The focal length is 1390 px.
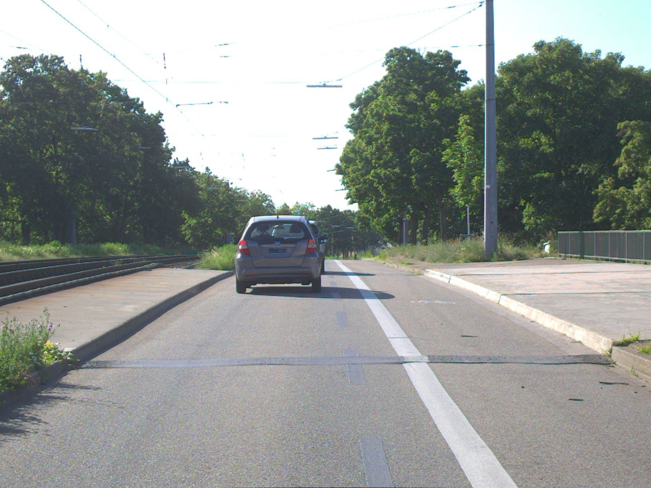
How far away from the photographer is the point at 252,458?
871 centimetres

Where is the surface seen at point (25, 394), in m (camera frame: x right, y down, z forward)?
(-2.40, 1.20, 11.14)

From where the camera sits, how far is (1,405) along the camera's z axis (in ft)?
34.1

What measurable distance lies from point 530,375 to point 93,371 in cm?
422

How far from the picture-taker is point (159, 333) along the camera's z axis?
17.7 m

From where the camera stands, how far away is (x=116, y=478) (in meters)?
8.02

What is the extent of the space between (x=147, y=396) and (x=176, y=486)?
12.3 ft

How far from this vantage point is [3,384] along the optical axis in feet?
35.4

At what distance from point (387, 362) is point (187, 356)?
216 centimetres

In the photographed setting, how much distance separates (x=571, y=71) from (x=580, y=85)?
137 cm

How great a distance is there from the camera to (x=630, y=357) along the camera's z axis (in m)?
14.3

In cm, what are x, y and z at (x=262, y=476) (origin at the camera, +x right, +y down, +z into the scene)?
(-37, 136, 820)

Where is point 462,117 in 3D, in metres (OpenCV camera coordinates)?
(6.73, -6.14, 68.21)

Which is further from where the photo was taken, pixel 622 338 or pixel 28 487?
pixel 622 338

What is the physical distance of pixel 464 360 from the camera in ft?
47.2

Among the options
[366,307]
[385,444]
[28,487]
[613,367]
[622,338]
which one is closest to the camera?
[28,487]

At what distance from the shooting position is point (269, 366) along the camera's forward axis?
45.4 ft

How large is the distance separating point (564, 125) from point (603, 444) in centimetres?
6184

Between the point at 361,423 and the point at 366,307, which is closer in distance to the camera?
the point at 361,423

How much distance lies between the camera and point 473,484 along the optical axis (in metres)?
7.87

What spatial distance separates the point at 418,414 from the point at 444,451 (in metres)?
1.69

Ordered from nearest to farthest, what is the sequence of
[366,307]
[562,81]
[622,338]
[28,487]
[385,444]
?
[28,487], [385,444], [622,338], [366,307], [562,81]

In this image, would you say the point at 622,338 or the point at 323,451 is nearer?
the point at 323,451
